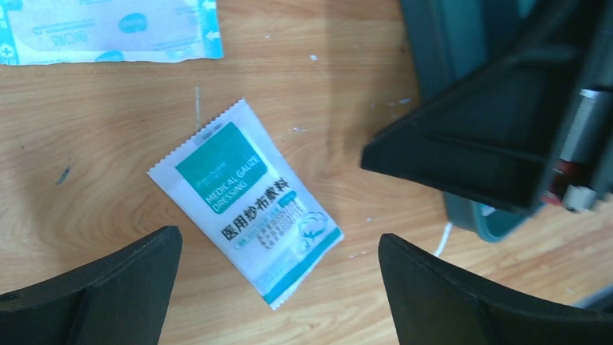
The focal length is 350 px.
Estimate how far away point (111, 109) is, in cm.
14.9
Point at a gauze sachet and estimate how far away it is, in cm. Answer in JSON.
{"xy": [246, 204], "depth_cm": 17.9}
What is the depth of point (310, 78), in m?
0.19
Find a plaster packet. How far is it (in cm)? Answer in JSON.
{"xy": [102, 27], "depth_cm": 14.2}
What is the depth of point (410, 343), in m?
0.11
